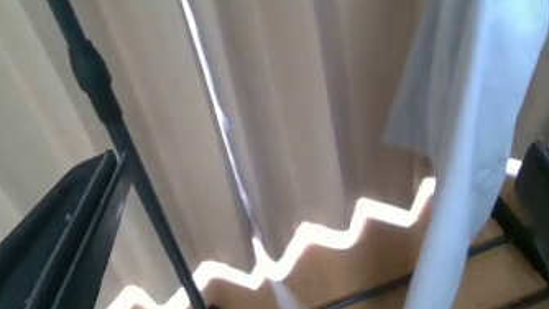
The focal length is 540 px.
From the viewpoint of this photo, the surface at (161, 290) is 4.2 feet away.
From the lens, the surface at (4, 59) is about 2.7 feet away.
From the viewpoint of this photo, the surface at (64, 278) is 0.4 feet away.
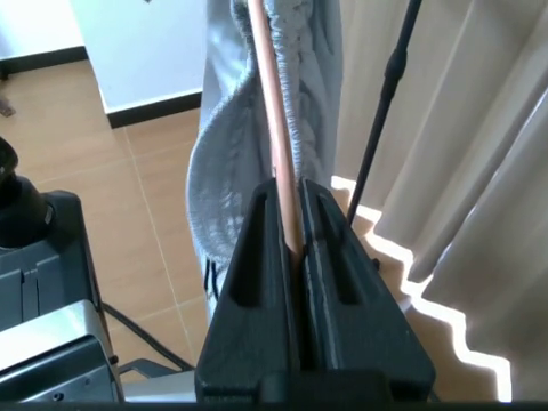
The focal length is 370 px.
From the viewpoint of this photo, the surface at (67, 242) is 1.6 feet away.
From the lens, the surface at (34, 329) is about 1.3 feet away.
From the viewpoint of this photo, the surface at (501, 99) is 2.5 feet away.
